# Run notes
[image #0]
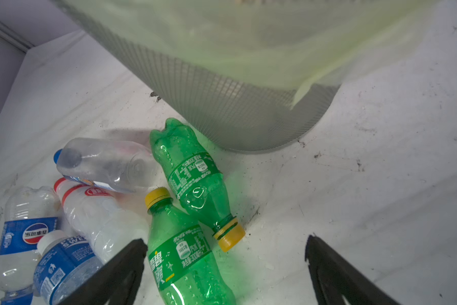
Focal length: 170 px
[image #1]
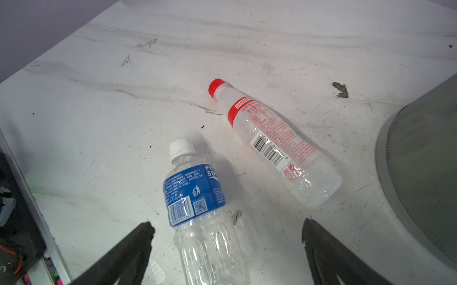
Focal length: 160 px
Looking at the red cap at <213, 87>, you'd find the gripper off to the right in this shot.
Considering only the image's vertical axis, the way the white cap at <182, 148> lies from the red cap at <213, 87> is down.
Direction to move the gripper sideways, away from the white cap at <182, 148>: right.
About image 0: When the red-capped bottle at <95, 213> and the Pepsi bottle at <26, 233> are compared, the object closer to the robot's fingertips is the red-capped bottle.
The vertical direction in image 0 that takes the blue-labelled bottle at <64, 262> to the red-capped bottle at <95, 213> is up.
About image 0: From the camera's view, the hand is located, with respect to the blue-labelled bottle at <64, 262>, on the right.
